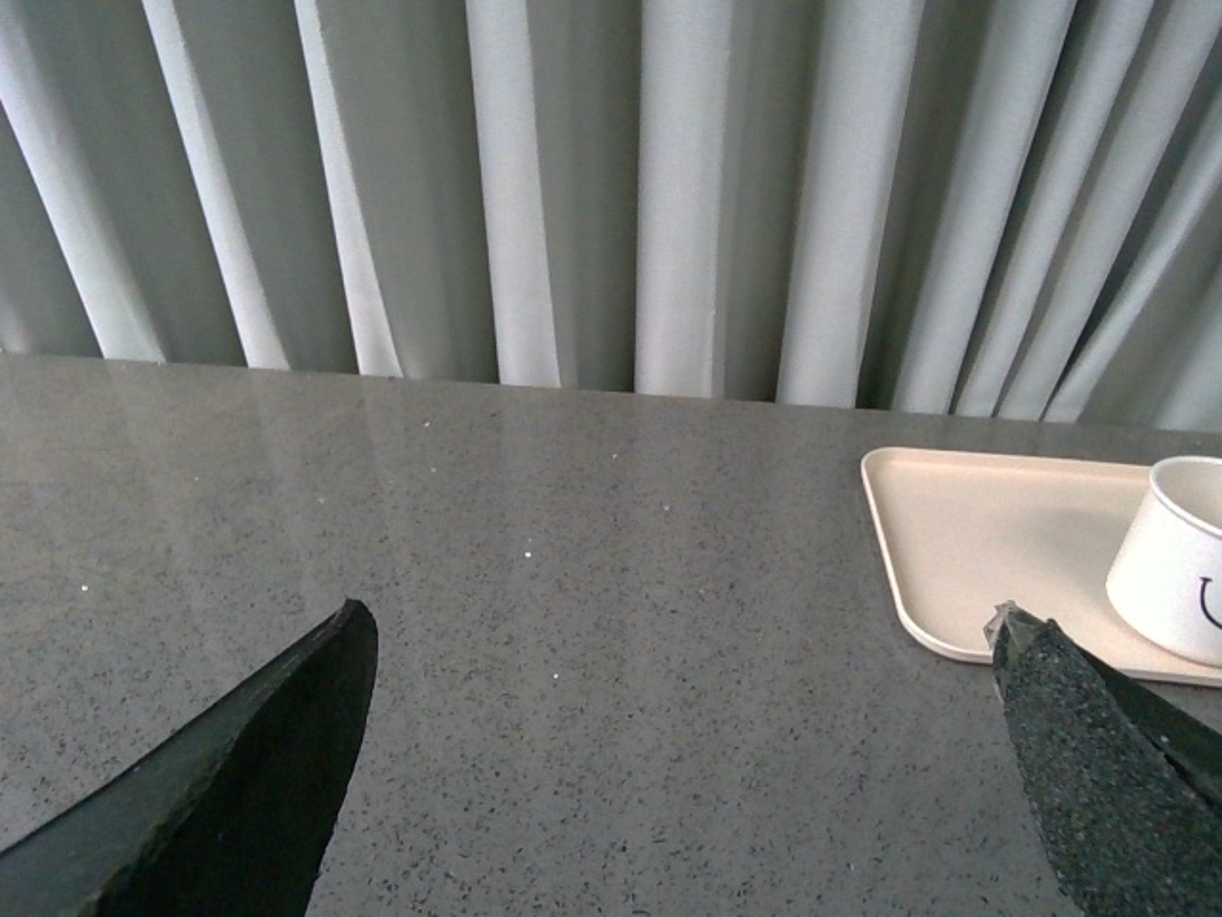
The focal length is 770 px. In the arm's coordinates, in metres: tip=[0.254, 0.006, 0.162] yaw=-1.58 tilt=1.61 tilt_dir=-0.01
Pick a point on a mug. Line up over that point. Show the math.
Mug: pixel (1165, 581)
Where the gripper would land: below the picture
Error right in the picture ≈ 0.290 m
Error up in the picture ≈ 0.247 m
Picture right, in the arm's axes = (cos(yaw), sin(yaw)) = (cos(-1.58), sin(-1.58)) = (-0.009, -1.000)
Picture up, in the arm's axes = (-sin(yaw), cos(yaw)) = (1.000, -0.009)
Move = error right × picture right + error up × picture up = 0.290 × (-0.009, -1.000) + 0.247 × (1.000, -0.009) = (0.244, -0.292) m
New position = tip + move = (0.254, 0.006) + (0.244, -0.292) = (0.498, -0.286) m
Length of the move = √(0.244² + (-0.292)²) = 0.381 m
Lined up before moving (within 0.02 m)? 0.381 ≥ 0.02, so no
